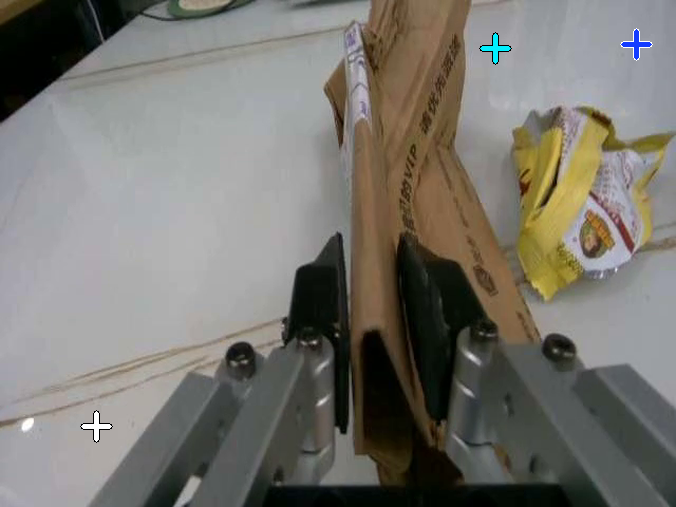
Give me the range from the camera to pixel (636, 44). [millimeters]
Roughly 275 mm

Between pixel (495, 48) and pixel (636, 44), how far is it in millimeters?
Roughly 105 mm

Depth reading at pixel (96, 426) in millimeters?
Roughly 164 mm

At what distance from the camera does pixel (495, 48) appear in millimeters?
Roughly 312 mm

